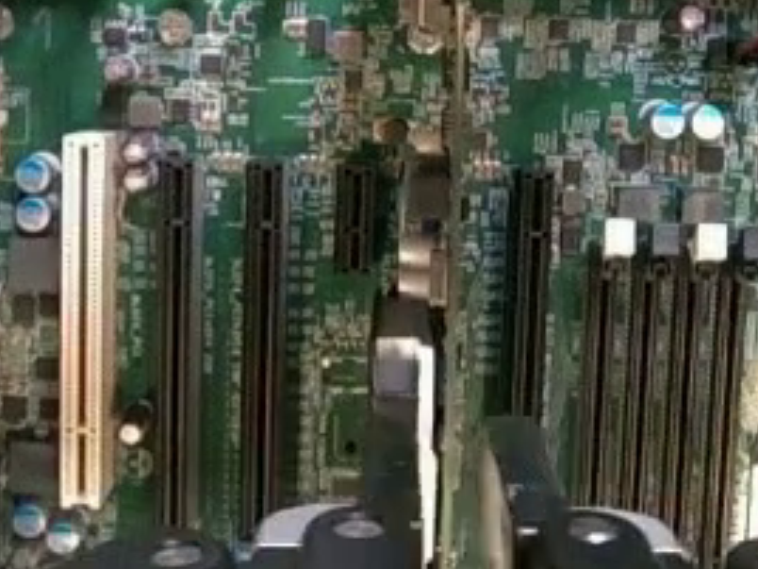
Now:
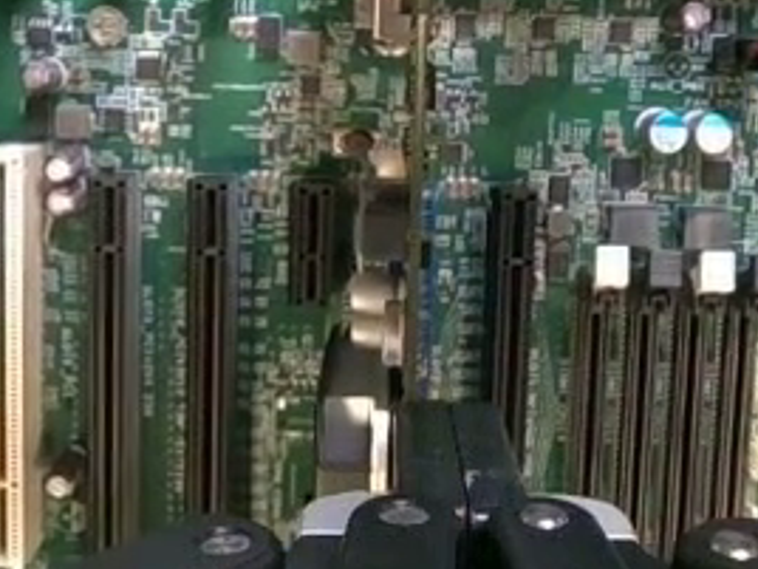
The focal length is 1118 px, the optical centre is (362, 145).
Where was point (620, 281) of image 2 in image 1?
[627, 251]
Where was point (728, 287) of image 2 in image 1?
[720, 256]
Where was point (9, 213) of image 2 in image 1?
[91, 191]
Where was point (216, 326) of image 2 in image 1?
[271, 292]
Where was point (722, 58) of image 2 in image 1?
[715, 55]
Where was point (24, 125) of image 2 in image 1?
[100, 115]
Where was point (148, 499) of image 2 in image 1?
[208, 447]
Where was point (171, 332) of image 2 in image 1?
[229, 298]
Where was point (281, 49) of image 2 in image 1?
[327, 47]
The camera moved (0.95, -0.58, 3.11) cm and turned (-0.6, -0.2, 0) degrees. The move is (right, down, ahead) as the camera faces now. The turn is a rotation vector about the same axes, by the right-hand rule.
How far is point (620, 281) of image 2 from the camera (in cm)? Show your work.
In image 1: (627, 251)
Lens distortion: small
Corrected for the turn = (627, 251) rotated by (0.6, 0.2, 0) degrees = (631, 239)
Shift in y = 239 − 281 = -42 px
Pixels from centre = 239 − 145 = 94 px
Depth = (focal length × move down − pixels from centre × move ahead) ÷ shift = (1118 × (-0.58) − 94 × 3.11) ÷ (-42) = (-648.44 − 292.34) ÷ (-42) = -940.78 ÷ (-42) = 22.4 cm
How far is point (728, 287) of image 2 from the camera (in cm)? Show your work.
In image 1: (720, 256)
Lens distortion: small
Corrected for the turn = (720, 256) rotated by (0.6, 0.2, 0) degrees = (724, 244)
Shift in y = 244 − 287 = -43 px
Pixels from centre = 244 − 145 = 99 px
Depth = (focal length × move down − pixels from centre × move ahead) ÷ shift = (1118 × (-0.58) − 99 × 3.11) ÷ (-43) = (-648.44 − 307.89) ÷ (-43) = -956.33 ÷ (-43) = 22.2 cm
